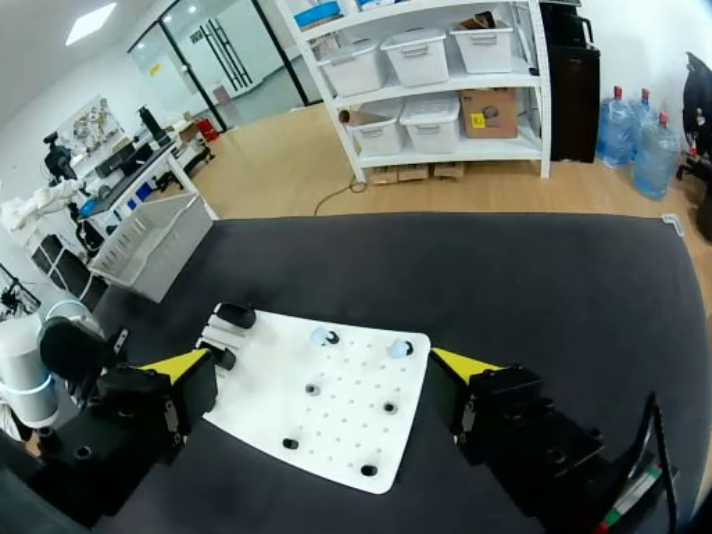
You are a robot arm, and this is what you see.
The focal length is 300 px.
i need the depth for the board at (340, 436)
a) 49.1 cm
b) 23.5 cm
b
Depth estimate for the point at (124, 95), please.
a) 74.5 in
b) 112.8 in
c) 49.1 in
b
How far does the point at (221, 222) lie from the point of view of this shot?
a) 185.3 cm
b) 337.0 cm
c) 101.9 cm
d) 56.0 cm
d
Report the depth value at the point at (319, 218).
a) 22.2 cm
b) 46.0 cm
b
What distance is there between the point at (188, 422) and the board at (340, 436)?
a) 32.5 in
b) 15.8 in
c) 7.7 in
c
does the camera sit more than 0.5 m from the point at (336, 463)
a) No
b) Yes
a
